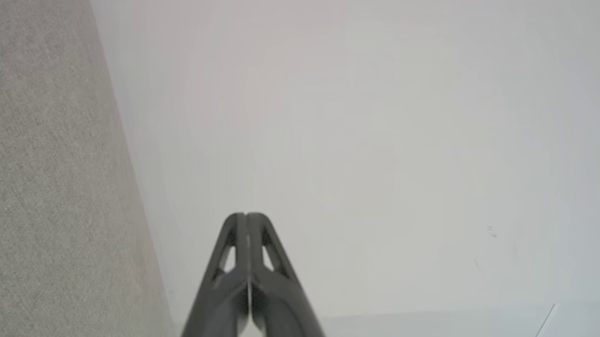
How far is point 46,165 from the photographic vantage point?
221mm

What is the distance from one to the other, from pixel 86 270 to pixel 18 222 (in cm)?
8.8

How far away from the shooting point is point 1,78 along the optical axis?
0.182 m

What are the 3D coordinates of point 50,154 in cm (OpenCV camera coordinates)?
(-16.8, -1.0, 22.6)

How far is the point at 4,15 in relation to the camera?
0.187m

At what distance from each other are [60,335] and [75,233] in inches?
2.78

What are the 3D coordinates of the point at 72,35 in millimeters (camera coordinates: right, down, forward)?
(-181, -107, 268)

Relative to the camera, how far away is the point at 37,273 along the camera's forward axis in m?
0.204

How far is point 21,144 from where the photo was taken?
0.648 ft

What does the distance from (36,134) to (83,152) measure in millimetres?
62

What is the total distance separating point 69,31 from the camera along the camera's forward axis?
263 millimetres

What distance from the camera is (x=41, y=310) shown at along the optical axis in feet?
0.679

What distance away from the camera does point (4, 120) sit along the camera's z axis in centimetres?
18.4

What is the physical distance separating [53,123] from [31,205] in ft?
0.204

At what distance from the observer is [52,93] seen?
233mm

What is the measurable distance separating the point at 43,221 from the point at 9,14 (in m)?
0.129

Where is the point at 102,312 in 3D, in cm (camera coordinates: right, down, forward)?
(-16.4, 12.2, 28.5)

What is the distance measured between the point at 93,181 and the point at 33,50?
114 millimetres
